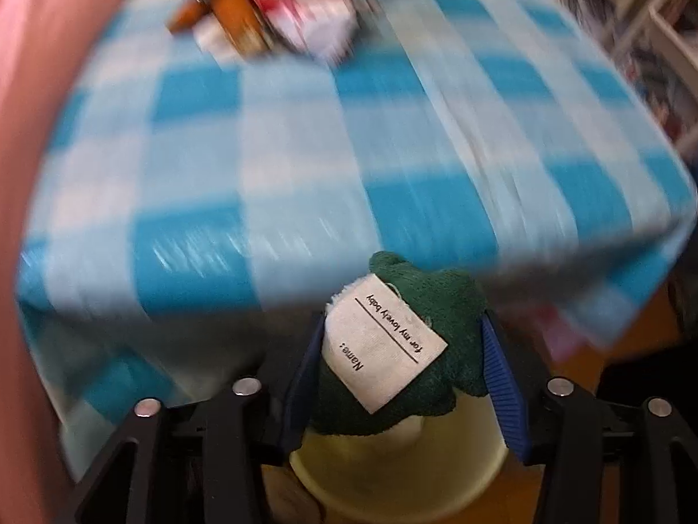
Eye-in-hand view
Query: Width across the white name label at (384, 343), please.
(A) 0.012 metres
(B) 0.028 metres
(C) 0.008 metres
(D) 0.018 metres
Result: B
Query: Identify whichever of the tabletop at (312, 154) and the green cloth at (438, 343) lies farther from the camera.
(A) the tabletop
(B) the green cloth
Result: A
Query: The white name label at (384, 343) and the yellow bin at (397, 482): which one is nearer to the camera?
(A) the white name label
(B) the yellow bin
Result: A
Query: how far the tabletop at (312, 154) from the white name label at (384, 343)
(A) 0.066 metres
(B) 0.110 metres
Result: B
